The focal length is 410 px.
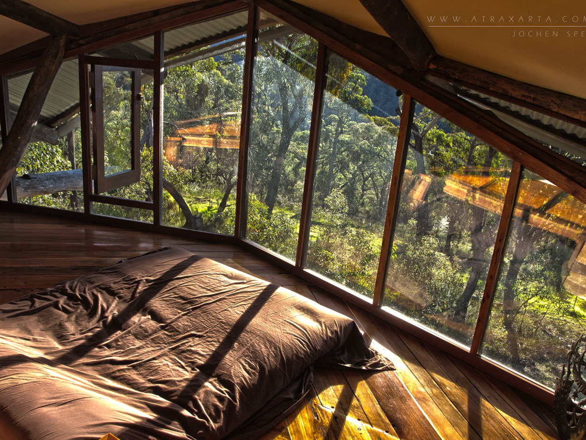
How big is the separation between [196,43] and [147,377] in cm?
392

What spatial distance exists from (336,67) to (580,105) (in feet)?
7.00

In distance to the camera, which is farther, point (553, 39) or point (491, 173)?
point (491, 173)

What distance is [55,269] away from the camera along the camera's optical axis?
387 cm

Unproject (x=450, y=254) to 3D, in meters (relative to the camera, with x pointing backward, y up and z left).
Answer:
(-3.13, -0.27, -1.20)

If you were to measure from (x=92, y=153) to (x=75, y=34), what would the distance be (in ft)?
4.73

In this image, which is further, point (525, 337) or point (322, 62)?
point (322, 62)

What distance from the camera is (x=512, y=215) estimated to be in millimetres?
2814

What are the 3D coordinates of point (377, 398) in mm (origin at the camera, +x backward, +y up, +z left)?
(-2547, -1109, -523)

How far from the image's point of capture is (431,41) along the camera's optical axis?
2.68 m

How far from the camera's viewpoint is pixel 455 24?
2107 millimetres

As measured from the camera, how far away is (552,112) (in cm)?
225

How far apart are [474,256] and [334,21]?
92.5 inches

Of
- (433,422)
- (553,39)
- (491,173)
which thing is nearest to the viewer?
(553,39)

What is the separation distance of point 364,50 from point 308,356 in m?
2.46

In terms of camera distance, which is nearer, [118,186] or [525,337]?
[525,337]

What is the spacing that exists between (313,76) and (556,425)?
11.0 feet

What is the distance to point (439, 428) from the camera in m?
2.35

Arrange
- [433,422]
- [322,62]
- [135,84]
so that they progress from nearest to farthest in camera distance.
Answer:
[433,422] < [322,62] < [135,84]

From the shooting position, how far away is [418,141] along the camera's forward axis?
3276 mm

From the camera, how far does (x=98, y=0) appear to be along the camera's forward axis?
406 cm

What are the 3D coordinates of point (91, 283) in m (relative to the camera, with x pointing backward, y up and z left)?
(-3.01, -0.46, 1.47)

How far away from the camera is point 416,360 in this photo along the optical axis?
3038mm
